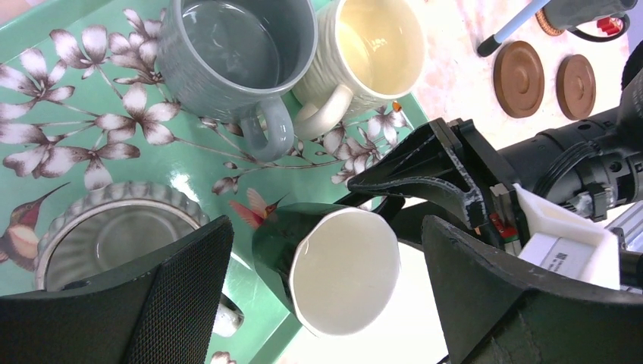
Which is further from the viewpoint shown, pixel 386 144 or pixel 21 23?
pixel 386 144

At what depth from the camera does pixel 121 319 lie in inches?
2.73

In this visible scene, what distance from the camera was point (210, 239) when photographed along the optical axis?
0.397 feet

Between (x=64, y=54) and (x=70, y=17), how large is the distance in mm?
26

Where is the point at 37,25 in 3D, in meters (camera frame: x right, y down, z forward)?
(-0.189, -0.103, 0.213)

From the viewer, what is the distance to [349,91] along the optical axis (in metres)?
0.248

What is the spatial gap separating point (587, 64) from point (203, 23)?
2.065 ft

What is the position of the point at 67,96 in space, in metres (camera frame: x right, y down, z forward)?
(-0.180, -0.059, 0.225)

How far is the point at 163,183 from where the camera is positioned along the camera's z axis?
0.833 feet

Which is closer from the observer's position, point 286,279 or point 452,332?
point 452,332

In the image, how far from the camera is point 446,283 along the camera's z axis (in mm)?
119

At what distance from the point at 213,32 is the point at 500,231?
255 mm

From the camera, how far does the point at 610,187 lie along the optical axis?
0.588 feet

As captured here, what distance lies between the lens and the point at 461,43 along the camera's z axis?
421 millimetres

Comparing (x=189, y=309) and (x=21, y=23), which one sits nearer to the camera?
(x=189, y=309)

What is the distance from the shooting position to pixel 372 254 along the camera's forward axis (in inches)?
9.11

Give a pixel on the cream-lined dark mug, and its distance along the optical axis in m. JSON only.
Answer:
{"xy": [345, 268], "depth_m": 0.236}

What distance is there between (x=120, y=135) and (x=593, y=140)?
1.013 ft
